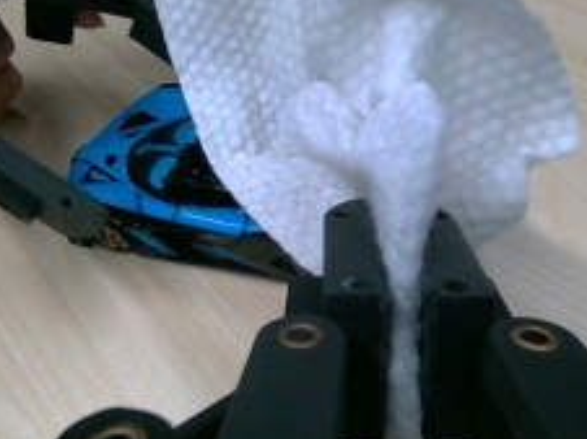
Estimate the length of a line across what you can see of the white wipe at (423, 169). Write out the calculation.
True size ~ 7.4 cm
Edge pixels: (267, 231), (574, 110)
Apparent size = sqrt((574 - 267)**2 + (231 - 110)**2) = 330 px
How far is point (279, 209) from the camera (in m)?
0.134
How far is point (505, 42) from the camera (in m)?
0.111
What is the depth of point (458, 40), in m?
0.110
